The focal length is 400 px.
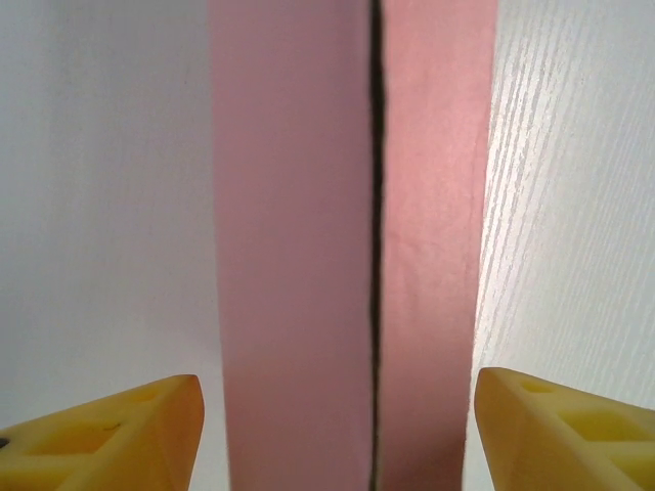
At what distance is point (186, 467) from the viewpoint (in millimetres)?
86

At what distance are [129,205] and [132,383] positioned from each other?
2.92 inches

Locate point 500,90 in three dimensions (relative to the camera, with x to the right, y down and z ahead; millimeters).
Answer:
(70, -62, 158)

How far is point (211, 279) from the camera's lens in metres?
0.16

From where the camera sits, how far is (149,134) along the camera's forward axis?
15.1 centimetres

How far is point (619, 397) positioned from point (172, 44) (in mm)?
244

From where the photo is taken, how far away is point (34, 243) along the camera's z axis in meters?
0.15

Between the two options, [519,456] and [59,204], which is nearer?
[519,456]

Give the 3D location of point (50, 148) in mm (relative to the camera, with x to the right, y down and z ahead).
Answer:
(-103, -36, 150)

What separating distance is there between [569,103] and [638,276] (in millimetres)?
82

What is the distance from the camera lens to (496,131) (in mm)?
161

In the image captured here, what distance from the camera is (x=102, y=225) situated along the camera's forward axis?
0.15m

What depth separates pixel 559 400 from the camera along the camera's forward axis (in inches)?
2.86

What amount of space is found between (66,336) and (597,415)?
0.18 m

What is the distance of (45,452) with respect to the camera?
6.4 centimetres

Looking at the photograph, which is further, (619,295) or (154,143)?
(619,295)

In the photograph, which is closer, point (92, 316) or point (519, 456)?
point (519, 456)
